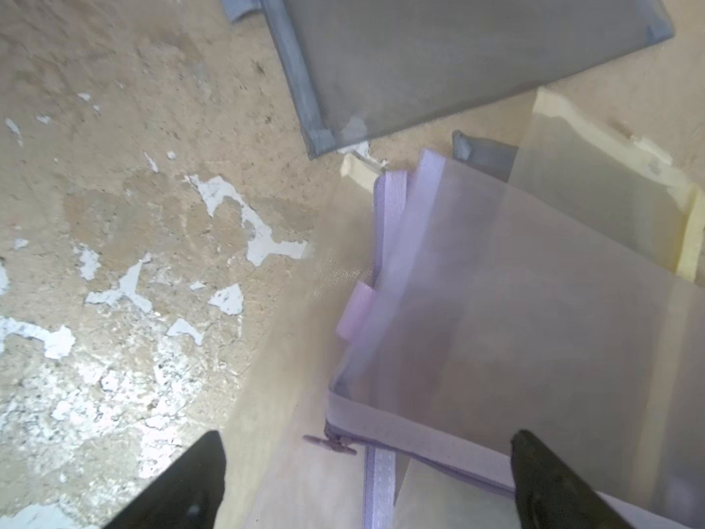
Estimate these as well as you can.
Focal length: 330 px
Camera-to-yellow pouch @ (610, 183) range in cm? Number only.

16.0

what is distance of the surface at (151, 390) to the camera
In cm, please. Number only.

15.6

Guess how far the surface at (113, 320) is from the lens. In cm, please. Number only.

15.6

Who's farther from the camera here, the surface at (159, 513) or the surface at (64, 176)?

surface at (64, 176)

